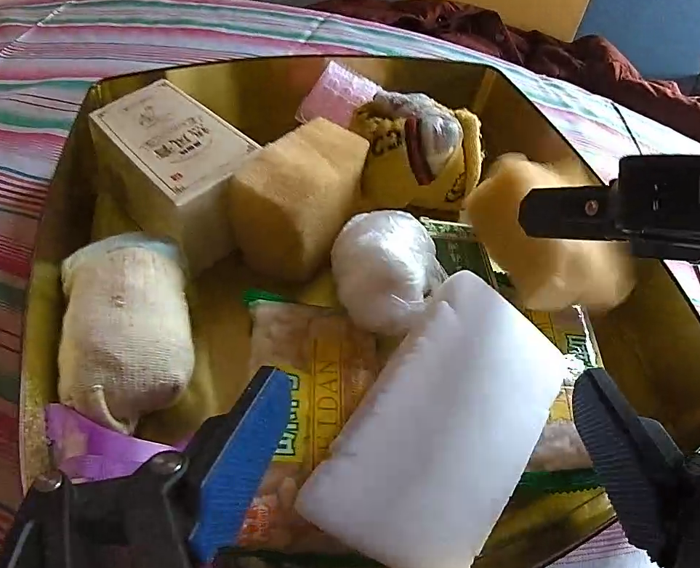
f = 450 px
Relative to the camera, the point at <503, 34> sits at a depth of 59.7 centimetres.
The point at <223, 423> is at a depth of 9.3 centimetres.
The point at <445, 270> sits 18.7 centimetres from the camera.
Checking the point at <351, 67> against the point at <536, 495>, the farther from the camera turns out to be the point at <351, 67>.
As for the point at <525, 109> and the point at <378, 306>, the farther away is the point at <525, 109>.
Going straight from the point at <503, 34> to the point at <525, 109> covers 45.0 centimetres.
